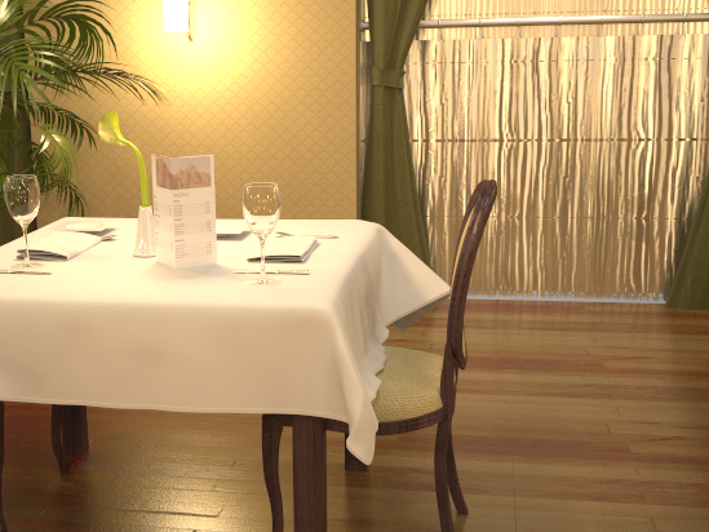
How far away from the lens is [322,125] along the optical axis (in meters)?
5.51

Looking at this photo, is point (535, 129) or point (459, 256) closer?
point (459, 256)

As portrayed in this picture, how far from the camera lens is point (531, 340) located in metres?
4.98

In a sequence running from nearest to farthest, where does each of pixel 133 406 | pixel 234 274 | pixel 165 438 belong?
pixel 133 406 → pixel 234 274 → pixel 165 438

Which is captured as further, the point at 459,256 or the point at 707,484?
the point at 707,484

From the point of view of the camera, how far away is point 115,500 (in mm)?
3269

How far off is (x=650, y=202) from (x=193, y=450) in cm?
286

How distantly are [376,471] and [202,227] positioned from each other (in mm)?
1093

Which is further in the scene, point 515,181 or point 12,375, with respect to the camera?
point 515,181

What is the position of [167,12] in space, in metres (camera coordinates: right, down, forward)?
(-0.85, -1.15, 5.17)

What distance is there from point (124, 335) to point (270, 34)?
3232 millimetres

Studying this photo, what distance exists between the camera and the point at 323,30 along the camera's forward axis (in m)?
5.42

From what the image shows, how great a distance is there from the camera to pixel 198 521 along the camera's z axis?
124 inches

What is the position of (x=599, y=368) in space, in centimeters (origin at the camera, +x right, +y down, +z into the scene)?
(95, 40, 458)

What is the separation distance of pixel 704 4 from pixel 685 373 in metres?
1.88

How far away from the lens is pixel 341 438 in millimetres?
3789

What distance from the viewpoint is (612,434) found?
3.85m

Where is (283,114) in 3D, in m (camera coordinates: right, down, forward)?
(-0.34, -0.73, 5.52)

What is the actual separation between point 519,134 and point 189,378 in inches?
135

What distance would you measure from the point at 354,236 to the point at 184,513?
91cm

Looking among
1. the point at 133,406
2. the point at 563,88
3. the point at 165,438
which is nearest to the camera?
the point at 133,406

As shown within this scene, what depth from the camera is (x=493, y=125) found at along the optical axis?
5.61 metres

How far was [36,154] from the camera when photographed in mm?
5247
